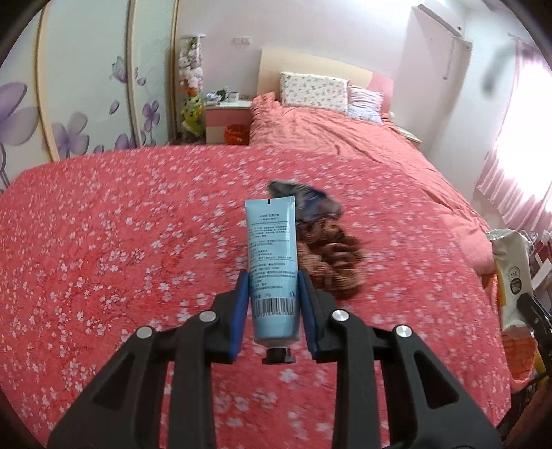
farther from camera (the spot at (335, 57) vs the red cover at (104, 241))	the spot at (335, 57)
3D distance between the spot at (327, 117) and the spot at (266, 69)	30.6in
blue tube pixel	(273, 262)
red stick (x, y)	no red stick visible
